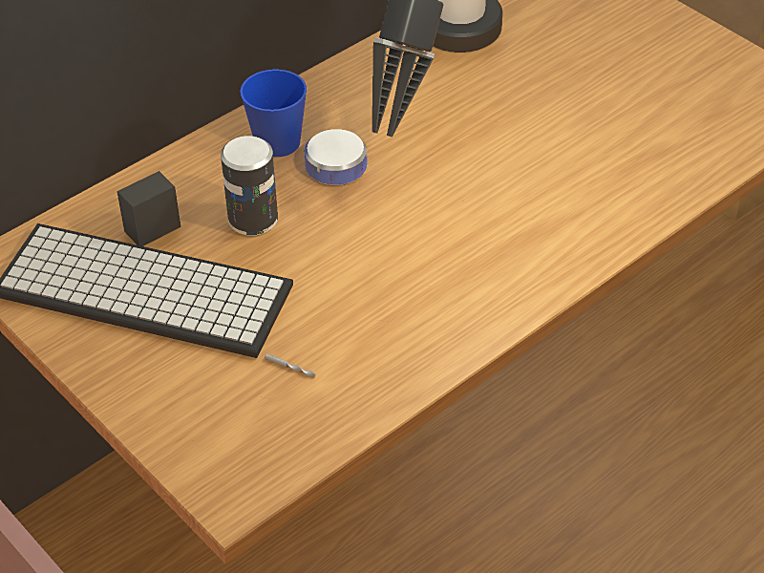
- distance from the cup at (275, 108) to the box at (149, 208): 27 cm
- which farther pixel (371, 14) or the keyboard at (145, 289): pixel (371, 14)
- estimated 3D distance, pixel (216, 107) to the keyboard at (145, 289): 75 cm
- the box at (149, 208) vs pixel (216, 107) nearer: the box at (149, 208)
- pixel (371, 14) to pixel (291, 57) straight line: 19 cm
- camera range to the cup at (275, 108): 212 cm
- closer to camera (pixel (118, 183) vs pixel (11, 222)): pixel (118, 183)
